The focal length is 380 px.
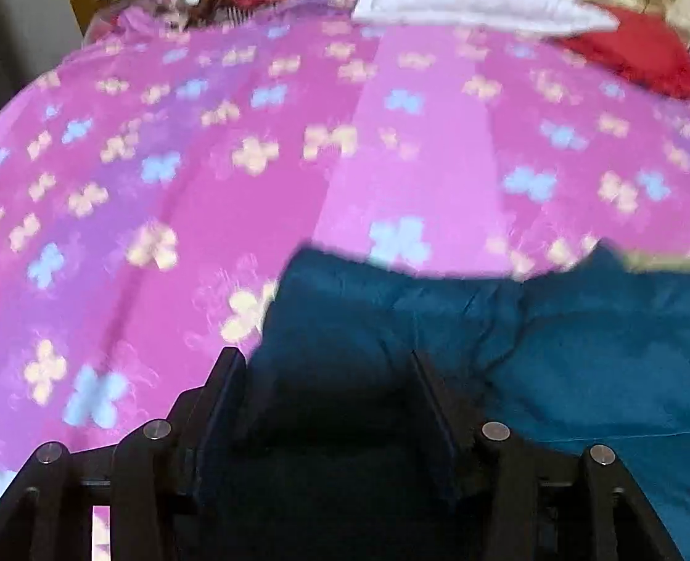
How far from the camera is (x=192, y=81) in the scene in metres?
0.366

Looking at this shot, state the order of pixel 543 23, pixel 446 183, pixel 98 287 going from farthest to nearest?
1. pixel 543 23
2. pixel 446 183
3. pixel 98 287

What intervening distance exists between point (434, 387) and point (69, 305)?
0.225 meters

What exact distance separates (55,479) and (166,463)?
0.025 metres

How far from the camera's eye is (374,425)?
0.396 ft

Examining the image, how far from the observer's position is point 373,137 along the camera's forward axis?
276 mm

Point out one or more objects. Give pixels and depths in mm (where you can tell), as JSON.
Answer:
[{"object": "jacket", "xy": [645, 349]}, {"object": "pink flowered bedspread", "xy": [179, 187], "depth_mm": 255}]

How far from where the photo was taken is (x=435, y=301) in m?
0.171

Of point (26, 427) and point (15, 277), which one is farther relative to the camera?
point (15, 277)

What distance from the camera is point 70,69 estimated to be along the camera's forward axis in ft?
1.333

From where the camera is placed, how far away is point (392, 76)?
0.340 metres

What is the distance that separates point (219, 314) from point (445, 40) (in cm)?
43.4

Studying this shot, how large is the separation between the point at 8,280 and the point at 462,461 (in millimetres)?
323

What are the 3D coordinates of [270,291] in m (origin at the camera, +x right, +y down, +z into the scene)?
(-0.040, 0.006, 0.200)

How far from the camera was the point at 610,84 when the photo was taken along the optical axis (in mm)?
356

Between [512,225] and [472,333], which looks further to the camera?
[512,225]

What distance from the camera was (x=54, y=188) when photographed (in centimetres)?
27.2

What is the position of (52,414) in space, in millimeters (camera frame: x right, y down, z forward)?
(-160, 77, 155)
